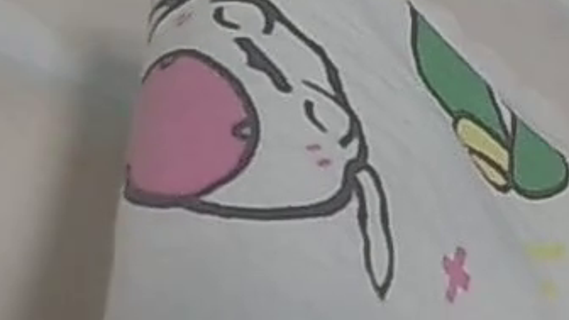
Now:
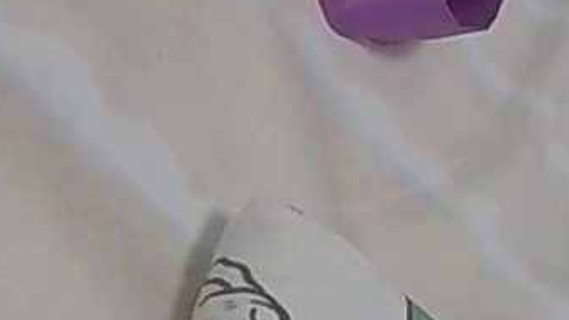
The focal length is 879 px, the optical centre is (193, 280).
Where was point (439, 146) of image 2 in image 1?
out of view
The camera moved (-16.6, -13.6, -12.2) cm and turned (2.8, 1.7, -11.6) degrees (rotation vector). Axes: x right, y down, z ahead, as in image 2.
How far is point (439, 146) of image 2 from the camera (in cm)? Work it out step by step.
Same point in image 1: out of view, so can't triangulate
Depth ≈ 28.4 cm
